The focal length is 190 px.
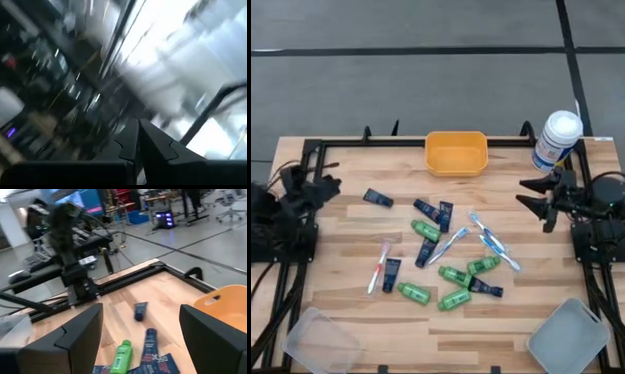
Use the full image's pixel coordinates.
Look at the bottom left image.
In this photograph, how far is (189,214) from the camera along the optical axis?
17.559 ft

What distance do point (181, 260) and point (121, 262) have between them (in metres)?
1.215

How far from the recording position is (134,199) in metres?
5.637

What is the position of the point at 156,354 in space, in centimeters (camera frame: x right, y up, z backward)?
(7.4, -16.4, -41.7)

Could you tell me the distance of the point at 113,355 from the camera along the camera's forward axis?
0.464 meters

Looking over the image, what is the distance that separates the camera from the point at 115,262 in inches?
149.28

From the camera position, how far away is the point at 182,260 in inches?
120.36

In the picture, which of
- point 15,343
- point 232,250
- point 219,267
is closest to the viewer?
point 15,343

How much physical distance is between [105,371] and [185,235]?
4.311 metres

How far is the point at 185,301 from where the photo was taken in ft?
1.921

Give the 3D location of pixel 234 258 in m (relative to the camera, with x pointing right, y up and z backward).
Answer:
(1.600, 0.332, -2.672)

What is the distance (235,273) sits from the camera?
7.598 feet

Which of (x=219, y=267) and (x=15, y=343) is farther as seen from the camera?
(x=219, y=267)

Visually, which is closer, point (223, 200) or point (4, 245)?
point (223, 200)

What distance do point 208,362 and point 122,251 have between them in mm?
4425

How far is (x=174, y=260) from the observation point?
10.313 feet

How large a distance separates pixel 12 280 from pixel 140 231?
16.500 feet
